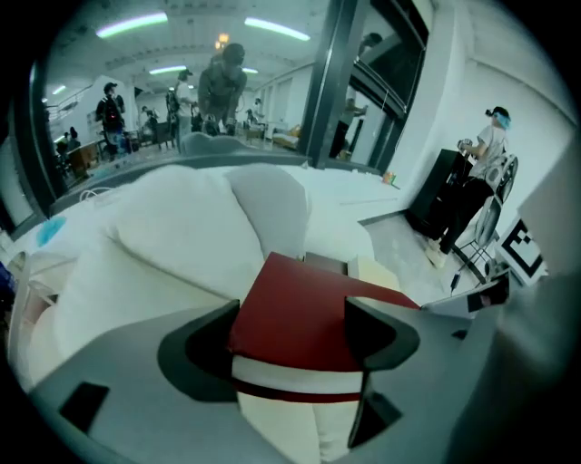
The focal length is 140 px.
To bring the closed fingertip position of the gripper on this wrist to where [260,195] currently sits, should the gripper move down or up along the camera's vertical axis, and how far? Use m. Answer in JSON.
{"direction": "up", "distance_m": 0.148}

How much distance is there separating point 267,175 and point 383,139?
146.1cm

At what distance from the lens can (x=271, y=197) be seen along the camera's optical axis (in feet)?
1.125

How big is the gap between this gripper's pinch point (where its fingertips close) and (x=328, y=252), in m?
0.395

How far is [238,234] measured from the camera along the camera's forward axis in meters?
0.255

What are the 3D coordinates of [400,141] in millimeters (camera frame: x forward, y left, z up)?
(932, -1039, 877)

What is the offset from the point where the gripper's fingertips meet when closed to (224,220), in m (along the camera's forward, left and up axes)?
(0.122, 0.126, 0.078)

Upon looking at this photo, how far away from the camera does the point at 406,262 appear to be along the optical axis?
2.946 ft

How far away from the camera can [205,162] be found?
20.34 inches

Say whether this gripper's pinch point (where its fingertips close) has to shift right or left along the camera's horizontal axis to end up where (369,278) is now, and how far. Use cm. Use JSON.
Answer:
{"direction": "right", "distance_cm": 22.9}

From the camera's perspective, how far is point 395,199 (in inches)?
44.61

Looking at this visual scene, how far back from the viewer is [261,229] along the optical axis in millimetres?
330

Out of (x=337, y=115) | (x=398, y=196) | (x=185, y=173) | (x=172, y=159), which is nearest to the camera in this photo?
(x=185, y=173)

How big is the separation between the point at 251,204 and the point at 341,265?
34.5cm

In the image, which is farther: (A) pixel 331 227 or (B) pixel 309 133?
(B) pixel 309 133

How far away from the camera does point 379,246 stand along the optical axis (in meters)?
0.986

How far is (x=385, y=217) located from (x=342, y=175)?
33.53 inches

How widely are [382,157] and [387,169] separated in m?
0.142

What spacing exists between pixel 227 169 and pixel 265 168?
12.76 inches

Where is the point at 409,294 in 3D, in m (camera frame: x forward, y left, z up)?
(0.664, -0.759, -0.386)

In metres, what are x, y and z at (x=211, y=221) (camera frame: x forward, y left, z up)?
(0.209, 0.130, 0.022)

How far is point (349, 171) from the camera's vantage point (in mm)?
978

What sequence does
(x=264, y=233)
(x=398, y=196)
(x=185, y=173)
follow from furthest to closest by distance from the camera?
(x=398, y=196) > (x=264, y=233) > (x=185, y=173)

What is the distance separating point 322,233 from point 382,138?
4.557 feet

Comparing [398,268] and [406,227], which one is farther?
[406,227]

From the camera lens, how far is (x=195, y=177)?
20.1cm

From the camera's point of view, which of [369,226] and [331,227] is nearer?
[331,227]
